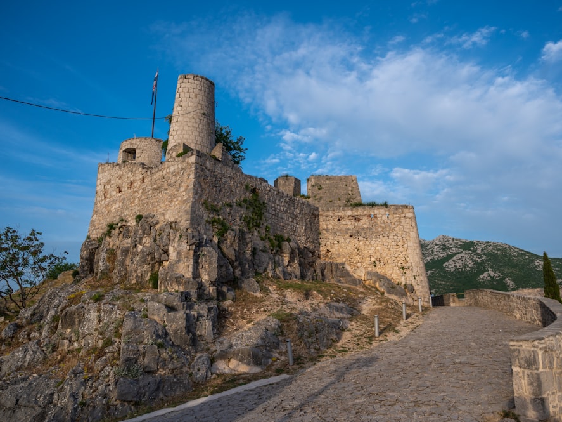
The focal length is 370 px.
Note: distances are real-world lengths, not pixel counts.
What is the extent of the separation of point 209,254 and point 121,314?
4.36 meters

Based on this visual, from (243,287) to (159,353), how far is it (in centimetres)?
595

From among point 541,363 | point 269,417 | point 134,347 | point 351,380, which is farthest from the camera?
point 134,347

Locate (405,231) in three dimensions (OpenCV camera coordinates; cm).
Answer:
(952, 155, 2781)

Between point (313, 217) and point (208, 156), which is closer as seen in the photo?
point (208, 156)

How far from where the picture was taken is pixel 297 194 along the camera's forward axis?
105 ft

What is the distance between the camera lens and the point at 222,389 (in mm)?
11266

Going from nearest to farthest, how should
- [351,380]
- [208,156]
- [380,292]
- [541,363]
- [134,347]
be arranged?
[541,363] → [351,380] → [134,347] → [208,156] → [380,292]

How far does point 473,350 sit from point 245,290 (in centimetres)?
999

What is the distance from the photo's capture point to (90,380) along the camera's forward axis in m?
12.2

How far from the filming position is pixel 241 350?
13.2 m

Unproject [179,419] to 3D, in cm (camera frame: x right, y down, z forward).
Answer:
(-250, 516, 919)

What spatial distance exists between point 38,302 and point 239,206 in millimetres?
10774

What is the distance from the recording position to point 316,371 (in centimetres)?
1195

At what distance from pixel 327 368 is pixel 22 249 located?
2098 centimetres

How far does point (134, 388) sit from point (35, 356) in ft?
17.8

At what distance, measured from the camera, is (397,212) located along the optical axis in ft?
92.7

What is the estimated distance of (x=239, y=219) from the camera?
828 inches

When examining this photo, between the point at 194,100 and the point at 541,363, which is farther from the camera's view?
the point at 194,100

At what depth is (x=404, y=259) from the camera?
2706 cm

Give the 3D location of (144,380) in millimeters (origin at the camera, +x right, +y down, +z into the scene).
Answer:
(-4303, 5330, 11729)

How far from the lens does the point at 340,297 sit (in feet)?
66.7
